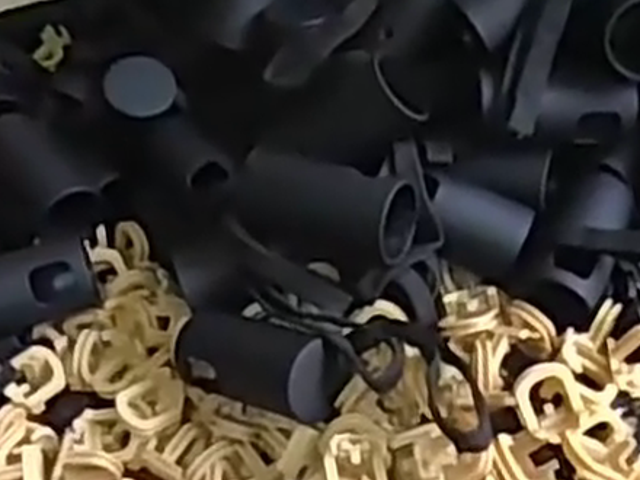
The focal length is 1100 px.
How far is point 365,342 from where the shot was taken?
0.396 metres

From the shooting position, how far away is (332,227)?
41.6 centimetres

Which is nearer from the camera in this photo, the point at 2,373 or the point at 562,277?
the point at 562,277

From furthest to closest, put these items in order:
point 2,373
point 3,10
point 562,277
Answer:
point 3,10, point 2,373, point 562,277

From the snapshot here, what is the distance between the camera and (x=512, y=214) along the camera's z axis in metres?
0.416

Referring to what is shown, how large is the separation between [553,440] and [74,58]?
1.018 feet

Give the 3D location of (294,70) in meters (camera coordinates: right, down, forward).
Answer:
(-0.010, -0.067, 0.438)

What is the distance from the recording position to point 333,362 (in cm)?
39.0

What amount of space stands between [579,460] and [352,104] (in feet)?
0.540

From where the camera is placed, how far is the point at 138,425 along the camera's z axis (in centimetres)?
41.9

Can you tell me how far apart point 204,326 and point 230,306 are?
13mm

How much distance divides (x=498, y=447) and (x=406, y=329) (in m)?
0.059

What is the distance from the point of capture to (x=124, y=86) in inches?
18.73

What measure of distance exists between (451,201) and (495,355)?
6.1 centimetres

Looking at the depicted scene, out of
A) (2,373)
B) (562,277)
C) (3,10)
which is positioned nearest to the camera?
(562,277)

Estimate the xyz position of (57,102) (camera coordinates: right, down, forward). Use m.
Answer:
(-0.125, -0.066, 0.535)

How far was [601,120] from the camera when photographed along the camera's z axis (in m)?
0.418

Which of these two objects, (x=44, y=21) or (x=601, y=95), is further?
(x=44, y=21)

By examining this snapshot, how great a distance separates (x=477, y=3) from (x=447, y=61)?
0.030 meters

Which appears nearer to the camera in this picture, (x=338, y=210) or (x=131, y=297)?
(x=338, y=210)

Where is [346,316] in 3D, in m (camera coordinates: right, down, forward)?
(0.010, 0.028, 0.407)

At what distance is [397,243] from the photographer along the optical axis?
1.323ft

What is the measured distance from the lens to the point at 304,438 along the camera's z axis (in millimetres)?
396
